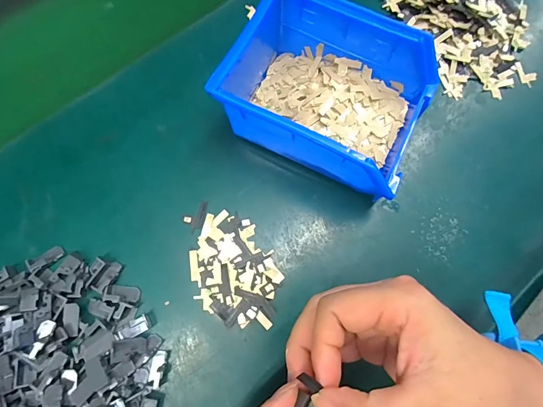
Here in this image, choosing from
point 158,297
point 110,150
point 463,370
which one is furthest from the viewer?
point 110,150

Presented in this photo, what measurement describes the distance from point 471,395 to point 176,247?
19.6 centimetres

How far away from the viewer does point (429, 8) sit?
30.5cm

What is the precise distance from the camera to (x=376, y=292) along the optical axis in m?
0.161

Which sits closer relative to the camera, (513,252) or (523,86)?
(513,252)

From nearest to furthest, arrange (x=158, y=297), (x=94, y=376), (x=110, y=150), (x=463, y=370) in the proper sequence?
(x=463, y=370)
(x=94, y=376)
(x=158, y=297)
(x=110, y=150)

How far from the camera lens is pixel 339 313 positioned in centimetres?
16.0

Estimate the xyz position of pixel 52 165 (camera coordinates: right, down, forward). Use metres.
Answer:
(-0.172, -0.030, 0.267)

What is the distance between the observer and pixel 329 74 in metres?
0.263

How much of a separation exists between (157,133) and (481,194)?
270 millimetres

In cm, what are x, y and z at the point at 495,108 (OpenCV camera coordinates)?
(20.0, -8.5, 29.1)

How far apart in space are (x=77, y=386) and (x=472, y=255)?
0.951ft

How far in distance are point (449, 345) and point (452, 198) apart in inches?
5.95

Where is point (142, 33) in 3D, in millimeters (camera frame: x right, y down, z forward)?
(-128, -169, 331)

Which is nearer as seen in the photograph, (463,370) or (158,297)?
(463,370)

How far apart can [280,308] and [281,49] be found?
21.4 cm

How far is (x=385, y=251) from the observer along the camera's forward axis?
10.00 inches

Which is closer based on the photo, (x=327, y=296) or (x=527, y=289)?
(x=327, y=296)

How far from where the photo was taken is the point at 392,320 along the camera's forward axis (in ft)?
0.503

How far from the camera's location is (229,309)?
0.239 metres

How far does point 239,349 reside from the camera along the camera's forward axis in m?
0.235

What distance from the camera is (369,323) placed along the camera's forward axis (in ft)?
0.513

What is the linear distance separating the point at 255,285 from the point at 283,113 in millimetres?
137
